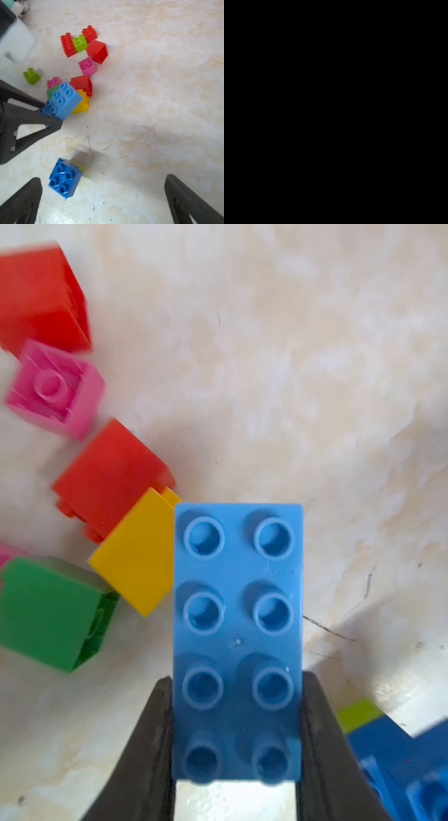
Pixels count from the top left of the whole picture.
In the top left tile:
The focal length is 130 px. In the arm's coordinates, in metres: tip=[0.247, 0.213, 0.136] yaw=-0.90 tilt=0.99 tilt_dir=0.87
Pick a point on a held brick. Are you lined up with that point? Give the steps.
Held brick: pixel (63, 100)
Going straight down, the gripper lands at: (125, 184)
Gap right in the picture: about -0.069 m
Gap up in the picture: about 0.097 m
Picture right, in the arm's axes = (cos(yaw), sin(yaw)) = (cos(-0.90), sin(-0.90)) = (0.622, -0.783)
Picture up, in the arm's axes = (-sin(yaw), cos(yaw)) = (0.783, 0.622)
Move = gap right * picture right + gap up * picture up = -0.069 * (0.622, -0.783) + 0.097 * (0.783, 0.622) = (0.033, 0.114) m
Target = tip + move = (0.247, 0.213) + (0.033, 0.114) = (0.280, 0.327) m
Length of the move = sqrt(0.033^2 + 0.114^2) = 0.119 m
Lined up (within 0.02 m)? 0.119 >= 0.02, so no
